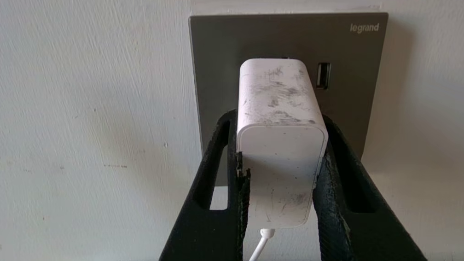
<question>What is the 3D position of the adapter relative to the camera, given as x, y, z in millimeters with axes x right, y down, z forward?</question>
<answer>[10, 2, 101]</answer>
